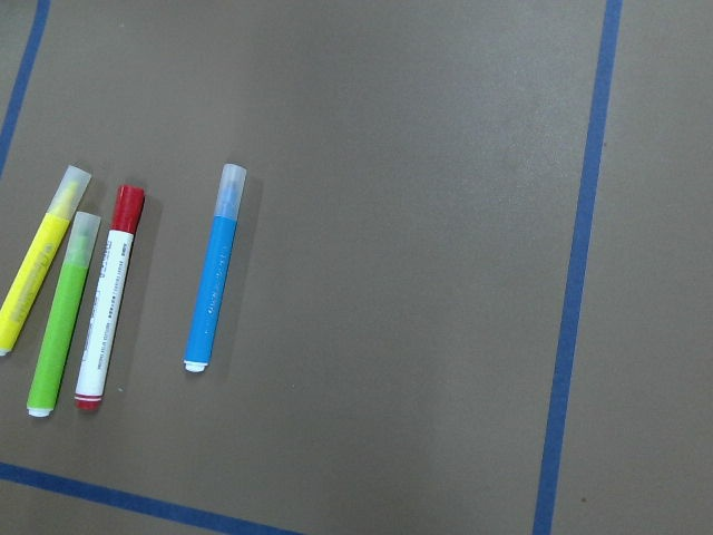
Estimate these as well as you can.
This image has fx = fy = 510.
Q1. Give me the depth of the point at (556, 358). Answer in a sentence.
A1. It's 0.31 meters away.

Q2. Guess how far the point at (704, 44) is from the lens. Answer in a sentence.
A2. That's 0.33 meters.

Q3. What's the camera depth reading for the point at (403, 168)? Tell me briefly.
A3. Roughly 0.34 meters from the viewpoint.

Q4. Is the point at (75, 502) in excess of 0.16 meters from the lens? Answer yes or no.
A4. yes

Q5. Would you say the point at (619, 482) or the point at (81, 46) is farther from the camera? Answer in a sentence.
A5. I think the point at (81, 46).

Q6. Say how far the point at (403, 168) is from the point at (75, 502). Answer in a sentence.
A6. It comes to 0.30 meters.

